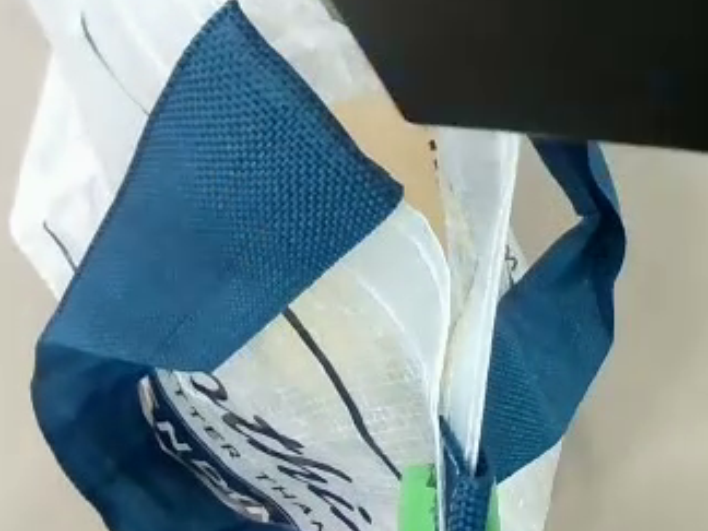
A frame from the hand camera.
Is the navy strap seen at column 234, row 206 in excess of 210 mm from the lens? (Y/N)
N
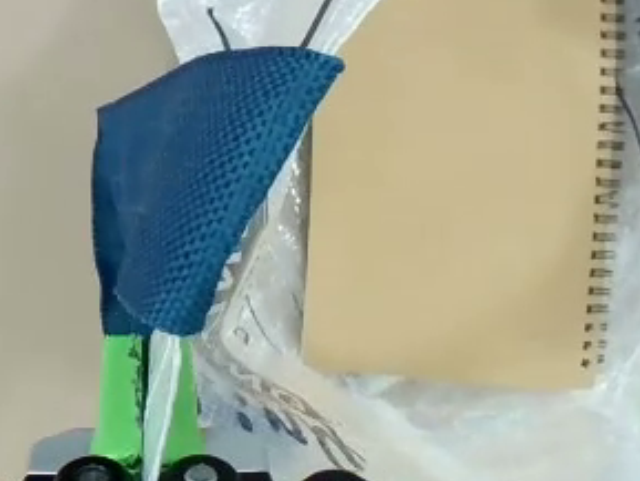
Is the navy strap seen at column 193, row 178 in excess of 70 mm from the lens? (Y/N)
Y
